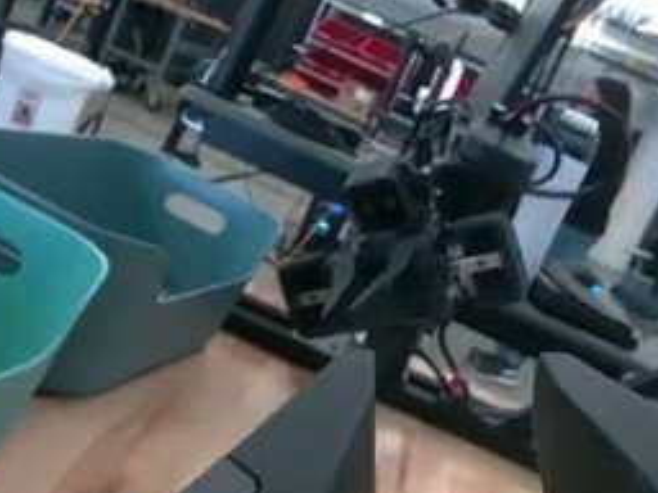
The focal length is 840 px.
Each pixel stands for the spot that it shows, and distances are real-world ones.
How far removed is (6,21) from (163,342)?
4.68m

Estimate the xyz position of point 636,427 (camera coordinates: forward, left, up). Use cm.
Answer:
(8.0, -3.0, -1.8)

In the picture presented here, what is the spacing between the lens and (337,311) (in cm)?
60.6

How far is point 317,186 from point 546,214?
0.33 metres

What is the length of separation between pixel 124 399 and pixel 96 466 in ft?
0.31

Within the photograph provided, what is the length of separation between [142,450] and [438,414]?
32.6cm

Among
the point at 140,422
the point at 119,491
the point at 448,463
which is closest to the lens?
the point at 119,491

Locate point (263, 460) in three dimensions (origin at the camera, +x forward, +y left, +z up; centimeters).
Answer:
(7.4, 0.6, -1.9)

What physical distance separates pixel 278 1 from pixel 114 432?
83.0cm

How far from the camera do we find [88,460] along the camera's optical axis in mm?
486

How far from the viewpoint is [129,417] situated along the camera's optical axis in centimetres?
55.0

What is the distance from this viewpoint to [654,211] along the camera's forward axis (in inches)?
214.07

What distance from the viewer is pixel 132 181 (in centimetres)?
75.9

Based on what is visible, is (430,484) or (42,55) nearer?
(430,484)

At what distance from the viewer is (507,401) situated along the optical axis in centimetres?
84.2

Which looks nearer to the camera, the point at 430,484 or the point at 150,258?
the point at 150,258

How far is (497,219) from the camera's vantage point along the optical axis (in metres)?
0.55

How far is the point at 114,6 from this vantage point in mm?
5497

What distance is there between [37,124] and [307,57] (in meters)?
2.27

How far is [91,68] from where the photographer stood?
410.3 cm

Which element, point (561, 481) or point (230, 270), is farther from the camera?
point (230, 270)

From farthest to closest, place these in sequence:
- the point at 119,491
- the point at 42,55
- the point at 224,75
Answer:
the point at 42,55
the point at 224,75
the point at 119,491

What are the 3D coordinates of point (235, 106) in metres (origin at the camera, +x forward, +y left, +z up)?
(1.193, 0.131, 0.199)
